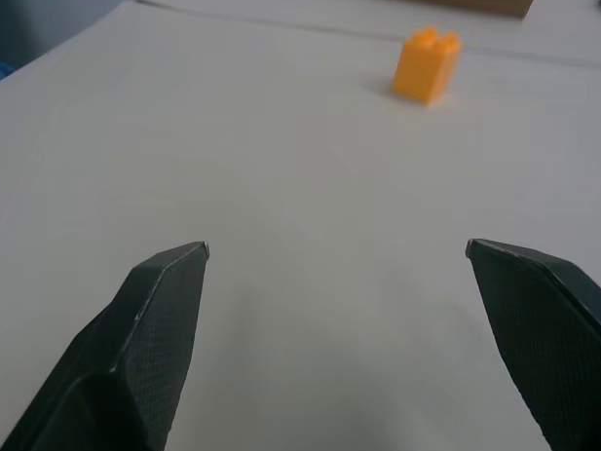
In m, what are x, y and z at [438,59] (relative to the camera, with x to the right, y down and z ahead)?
(0.086, -0.104, 0.239)

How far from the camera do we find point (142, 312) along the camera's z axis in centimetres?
6.2

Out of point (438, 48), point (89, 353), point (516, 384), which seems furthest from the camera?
point (438, 48)

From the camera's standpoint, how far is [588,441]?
62 mm

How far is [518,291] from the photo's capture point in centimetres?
7.9

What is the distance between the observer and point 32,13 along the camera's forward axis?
0.818 metres

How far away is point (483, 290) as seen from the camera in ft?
0.310

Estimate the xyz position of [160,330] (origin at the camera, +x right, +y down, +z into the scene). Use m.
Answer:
(-0.025, 0.019, 0.067)

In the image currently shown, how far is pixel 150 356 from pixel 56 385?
0.044 feet

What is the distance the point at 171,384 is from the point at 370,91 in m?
0.239

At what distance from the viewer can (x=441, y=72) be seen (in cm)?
24.4

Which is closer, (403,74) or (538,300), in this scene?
(538,300)

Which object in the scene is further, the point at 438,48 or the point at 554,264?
the point at 438,48

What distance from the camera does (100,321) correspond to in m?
0.061

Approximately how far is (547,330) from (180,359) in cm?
7.0

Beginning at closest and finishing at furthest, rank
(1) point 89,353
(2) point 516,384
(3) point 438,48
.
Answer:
1. (1) point 89,353
2. (2) point 516,384
3. (3) point 438,48

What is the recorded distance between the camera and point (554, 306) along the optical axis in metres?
0.068

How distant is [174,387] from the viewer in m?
0.072

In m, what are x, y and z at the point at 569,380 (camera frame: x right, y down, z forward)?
(0.045, 0.026, 0.065)

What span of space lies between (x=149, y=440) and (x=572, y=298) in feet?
0.244
